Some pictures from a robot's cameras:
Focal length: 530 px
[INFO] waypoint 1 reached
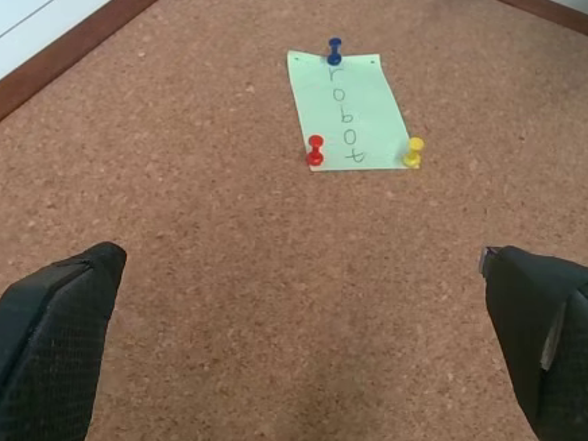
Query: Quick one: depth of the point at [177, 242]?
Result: 205 mm
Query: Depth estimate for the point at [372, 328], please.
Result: 197 mm
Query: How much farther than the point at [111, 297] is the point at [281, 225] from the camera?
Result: 118 mm
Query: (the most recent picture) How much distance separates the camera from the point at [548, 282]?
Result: 82 mm
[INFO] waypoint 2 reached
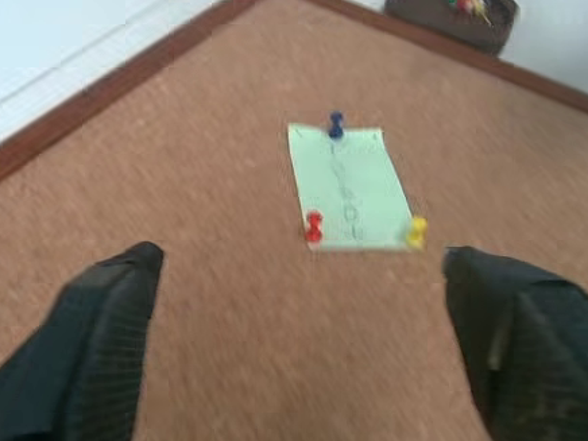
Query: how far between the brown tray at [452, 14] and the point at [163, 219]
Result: 272 mm
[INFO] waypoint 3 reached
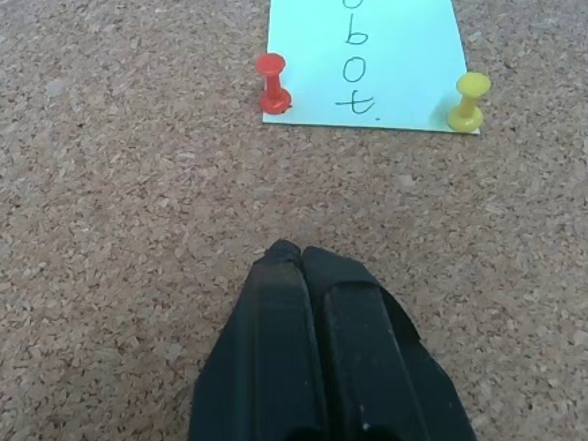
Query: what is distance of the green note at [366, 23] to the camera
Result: 147 mm
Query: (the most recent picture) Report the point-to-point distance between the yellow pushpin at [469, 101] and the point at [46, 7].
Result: 115 mm
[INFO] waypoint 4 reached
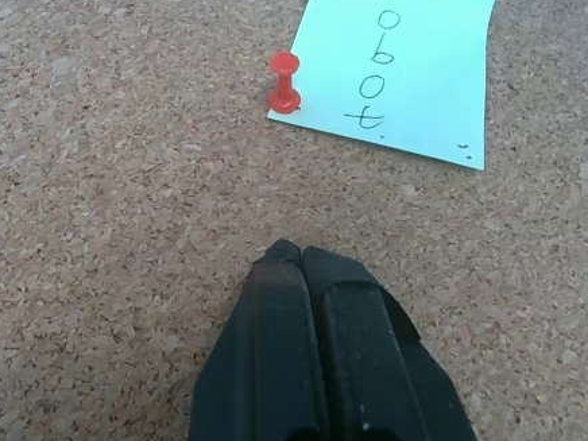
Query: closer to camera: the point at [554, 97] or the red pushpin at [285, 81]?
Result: the red pushpin at [285, 81]
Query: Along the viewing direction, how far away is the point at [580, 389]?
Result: 104 mm
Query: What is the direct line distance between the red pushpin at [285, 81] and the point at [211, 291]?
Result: 51 mm
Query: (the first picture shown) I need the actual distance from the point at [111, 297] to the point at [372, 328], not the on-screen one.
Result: 120 mm
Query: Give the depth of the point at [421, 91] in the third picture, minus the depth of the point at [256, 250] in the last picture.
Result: 27 mm
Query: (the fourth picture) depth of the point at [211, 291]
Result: 102 mm
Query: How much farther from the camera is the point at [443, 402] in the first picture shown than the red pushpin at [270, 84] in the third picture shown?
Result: 64 mm
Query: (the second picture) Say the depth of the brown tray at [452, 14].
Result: 383 mm
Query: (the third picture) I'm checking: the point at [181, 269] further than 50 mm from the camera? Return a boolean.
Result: true
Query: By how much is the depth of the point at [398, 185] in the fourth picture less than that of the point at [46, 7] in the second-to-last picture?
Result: 20 mm
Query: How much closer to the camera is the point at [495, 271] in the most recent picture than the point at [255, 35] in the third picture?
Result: 27 mm
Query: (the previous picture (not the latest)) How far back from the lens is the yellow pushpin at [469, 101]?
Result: 122 mm
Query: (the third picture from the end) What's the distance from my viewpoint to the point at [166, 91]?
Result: 283 mm
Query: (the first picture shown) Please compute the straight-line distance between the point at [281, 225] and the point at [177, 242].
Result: 42 mm
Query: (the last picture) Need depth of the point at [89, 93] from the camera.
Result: 122 mm
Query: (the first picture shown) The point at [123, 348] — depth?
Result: 178 mm
